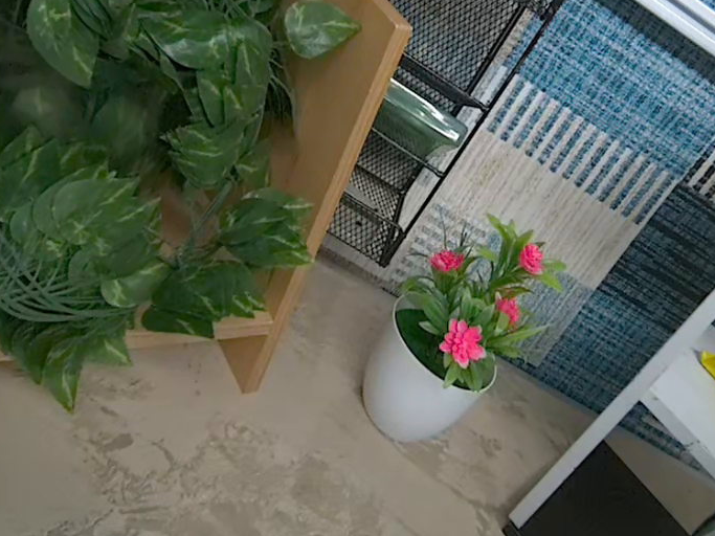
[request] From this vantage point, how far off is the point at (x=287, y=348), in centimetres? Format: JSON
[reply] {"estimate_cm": 62.3}
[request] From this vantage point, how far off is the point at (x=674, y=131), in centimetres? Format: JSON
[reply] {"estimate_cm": 64.6}
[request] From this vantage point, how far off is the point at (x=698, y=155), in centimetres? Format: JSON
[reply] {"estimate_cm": 65.0}
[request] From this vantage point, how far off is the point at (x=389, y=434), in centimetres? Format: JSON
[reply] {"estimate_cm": 60.2}
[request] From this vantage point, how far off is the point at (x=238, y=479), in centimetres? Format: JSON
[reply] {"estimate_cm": 50.9}
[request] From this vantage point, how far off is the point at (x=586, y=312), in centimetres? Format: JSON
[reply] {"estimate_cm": 75.8}
